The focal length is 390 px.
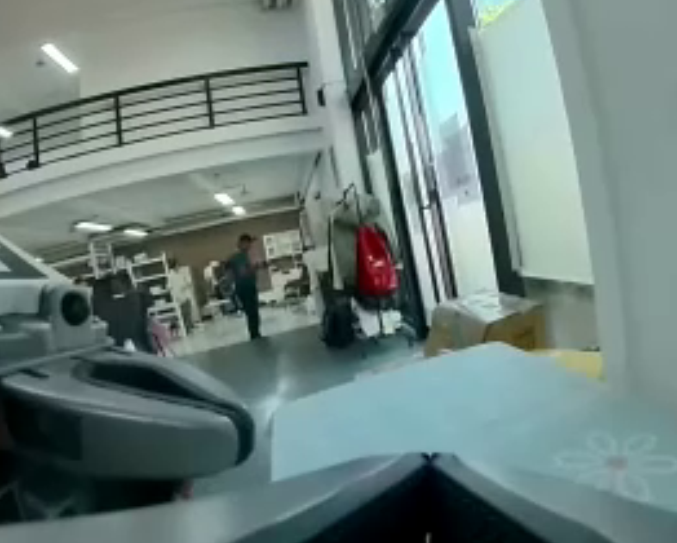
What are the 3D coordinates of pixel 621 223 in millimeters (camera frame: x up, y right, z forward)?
(115, 658, 755)

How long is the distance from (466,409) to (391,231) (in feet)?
9.387

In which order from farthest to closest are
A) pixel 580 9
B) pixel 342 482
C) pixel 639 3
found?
pixel 580 9 → pixel 639 3 → pixel 342 482

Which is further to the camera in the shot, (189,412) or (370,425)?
(370,425)

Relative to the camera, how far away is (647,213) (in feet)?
2.209

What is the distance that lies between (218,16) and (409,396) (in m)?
5.765

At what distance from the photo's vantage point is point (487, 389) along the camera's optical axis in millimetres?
708

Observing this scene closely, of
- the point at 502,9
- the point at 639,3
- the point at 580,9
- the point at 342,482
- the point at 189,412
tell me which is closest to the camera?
the point at 342,482

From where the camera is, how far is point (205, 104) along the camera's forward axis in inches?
195.65

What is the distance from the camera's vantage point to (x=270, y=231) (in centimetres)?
562.8

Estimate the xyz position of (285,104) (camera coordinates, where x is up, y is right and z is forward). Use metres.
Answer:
(2.180, -0.755, 5.024)

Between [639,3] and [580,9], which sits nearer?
[639,3]

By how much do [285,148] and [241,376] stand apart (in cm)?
287.8

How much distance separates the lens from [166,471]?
141 millimetres

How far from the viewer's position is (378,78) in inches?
128.66

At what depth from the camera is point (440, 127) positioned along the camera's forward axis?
2.324 meters

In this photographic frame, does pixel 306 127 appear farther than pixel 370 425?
Yes

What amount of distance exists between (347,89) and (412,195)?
1.939 metres

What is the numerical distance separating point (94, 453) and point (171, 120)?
5.637 m

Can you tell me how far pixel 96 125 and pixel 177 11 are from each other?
1.823 m

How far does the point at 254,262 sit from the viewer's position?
17.957ft

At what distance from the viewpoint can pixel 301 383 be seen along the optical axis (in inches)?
128.76

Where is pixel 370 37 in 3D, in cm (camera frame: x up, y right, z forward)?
(193.2, 19.4, 295.3)
